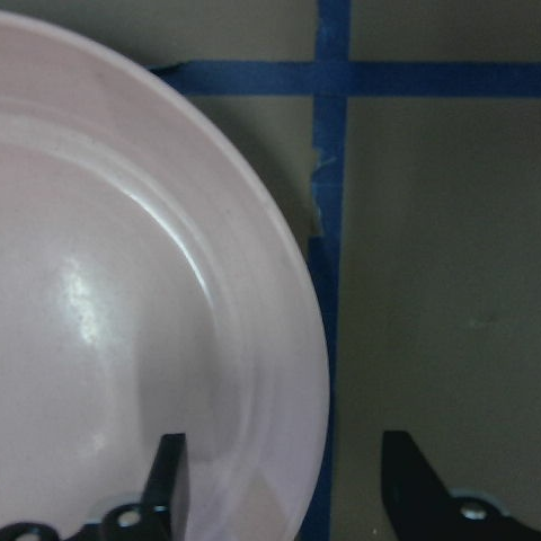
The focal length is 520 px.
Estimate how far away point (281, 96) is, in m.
0.155
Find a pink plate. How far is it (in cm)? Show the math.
Location: (96, 290)
Edges: (103, 47), (103, 498)
Size in the image = 498 - 47 = 451 px
True size ≈ 14.0 cm
Depth = focal length * true size / size in the image = 520 * 14.0 / 451 = 16.1 cm
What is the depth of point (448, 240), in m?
0.162
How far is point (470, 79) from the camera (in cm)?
15.4
